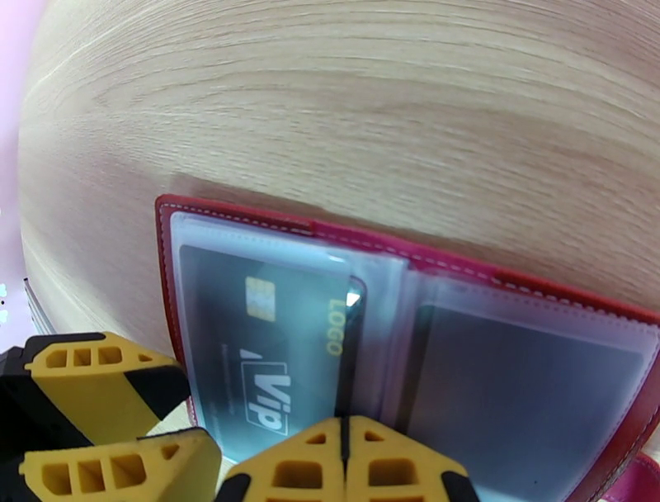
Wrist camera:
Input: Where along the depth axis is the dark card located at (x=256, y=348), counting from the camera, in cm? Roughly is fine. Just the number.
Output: 9
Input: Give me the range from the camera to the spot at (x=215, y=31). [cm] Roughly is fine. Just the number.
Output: 9
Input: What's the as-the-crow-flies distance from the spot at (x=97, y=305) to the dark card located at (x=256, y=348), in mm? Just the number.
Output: 150
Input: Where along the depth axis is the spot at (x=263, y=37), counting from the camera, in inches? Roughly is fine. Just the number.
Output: 3
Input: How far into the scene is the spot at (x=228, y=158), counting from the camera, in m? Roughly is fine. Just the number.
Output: 0.09
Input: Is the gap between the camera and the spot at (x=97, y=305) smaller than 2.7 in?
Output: no
